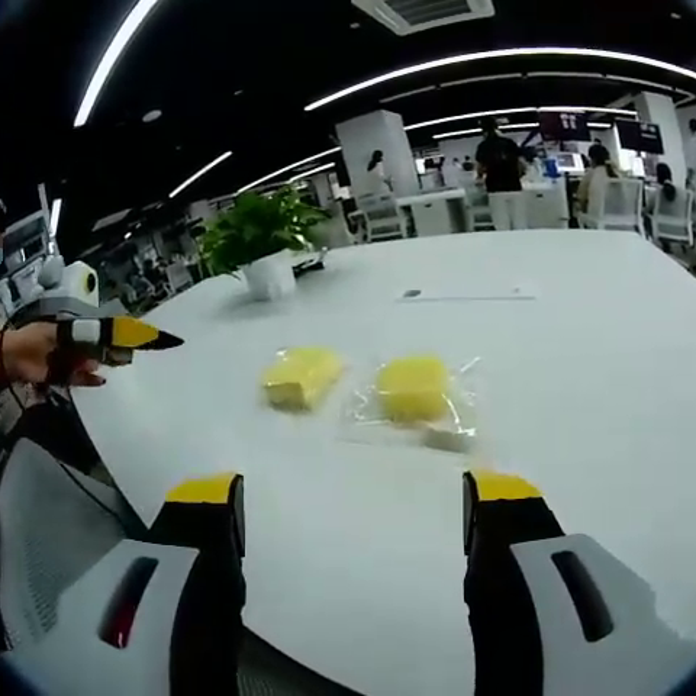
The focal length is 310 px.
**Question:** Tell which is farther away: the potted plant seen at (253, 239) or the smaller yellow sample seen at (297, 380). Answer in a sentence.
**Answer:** The potted plant is deeper.

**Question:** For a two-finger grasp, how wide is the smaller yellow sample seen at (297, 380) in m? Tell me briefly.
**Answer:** Looks like 0.107 m.

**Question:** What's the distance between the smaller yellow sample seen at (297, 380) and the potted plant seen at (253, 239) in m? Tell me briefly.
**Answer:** Just about 0.553 m.

